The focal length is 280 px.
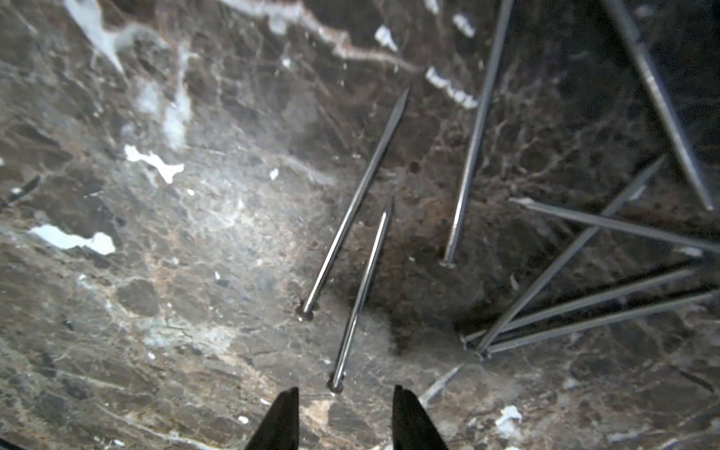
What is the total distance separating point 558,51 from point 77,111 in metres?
0.135

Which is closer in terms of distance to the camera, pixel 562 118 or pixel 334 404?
pixel 562 118

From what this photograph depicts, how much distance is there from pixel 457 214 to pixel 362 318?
4.8cm

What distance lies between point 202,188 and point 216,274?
29mm

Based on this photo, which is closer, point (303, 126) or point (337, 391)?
point (303, 126)

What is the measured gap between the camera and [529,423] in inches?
4.61

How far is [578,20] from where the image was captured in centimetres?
7.4

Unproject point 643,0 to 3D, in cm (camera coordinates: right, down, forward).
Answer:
(6.6, -4.9, 7.3)

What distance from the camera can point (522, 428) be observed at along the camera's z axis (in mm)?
118

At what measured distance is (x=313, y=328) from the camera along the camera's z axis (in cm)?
10.4

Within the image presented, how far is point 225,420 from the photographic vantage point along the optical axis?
122 mm

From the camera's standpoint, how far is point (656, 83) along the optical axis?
77 millimetres

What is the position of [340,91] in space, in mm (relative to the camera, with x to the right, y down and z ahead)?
(-6, -34, 79)

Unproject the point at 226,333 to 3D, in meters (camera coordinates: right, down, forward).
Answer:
(-0.053, 0.040, 0.106)

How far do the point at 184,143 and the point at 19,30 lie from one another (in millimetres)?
50

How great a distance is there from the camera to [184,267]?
3.81 inches

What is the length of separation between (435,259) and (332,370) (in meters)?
0.059

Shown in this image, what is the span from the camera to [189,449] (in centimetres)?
12.9

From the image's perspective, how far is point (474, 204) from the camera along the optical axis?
0.089m

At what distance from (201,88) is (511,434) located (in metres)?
0.167
